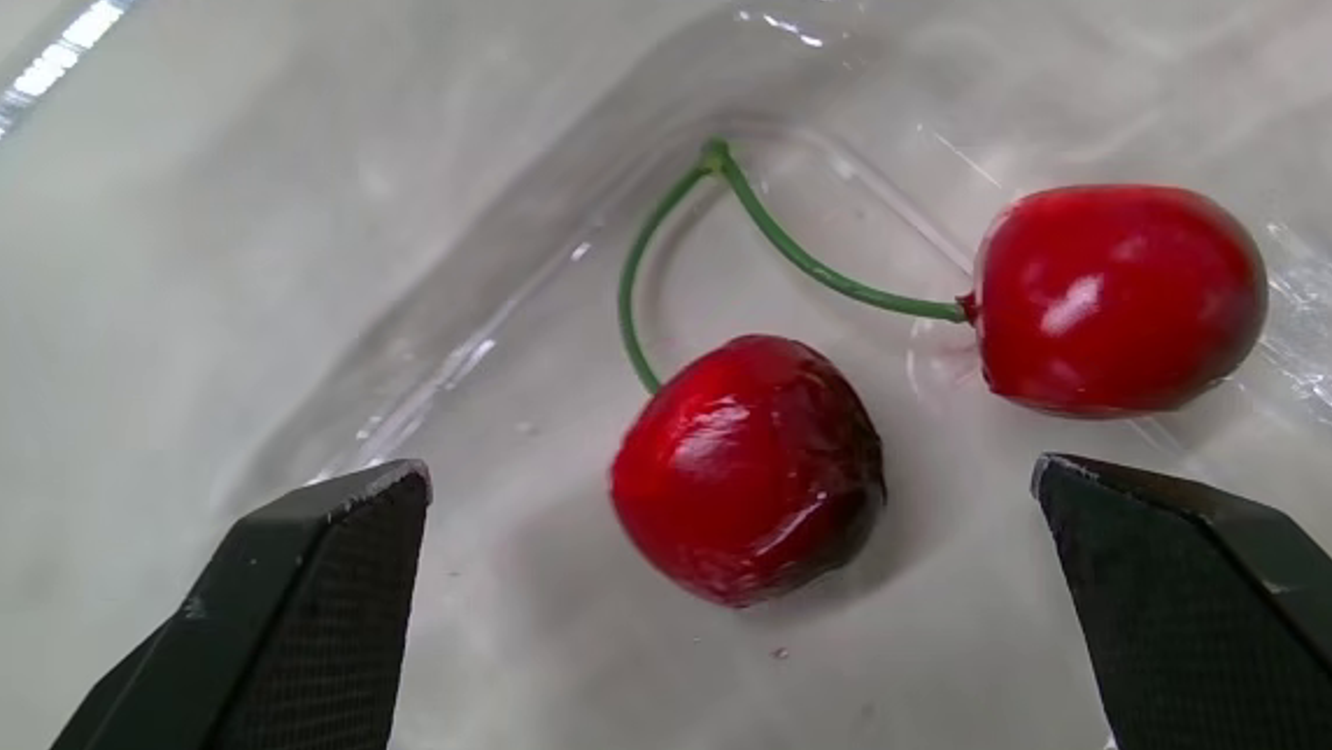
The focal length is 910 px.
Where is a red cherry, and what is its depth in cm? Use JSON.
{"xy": [746, 471], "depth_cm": 9.9}
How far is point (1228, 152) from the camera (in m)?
0.118
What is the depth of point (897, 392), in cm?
12.1
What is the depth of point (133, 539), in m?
0.130
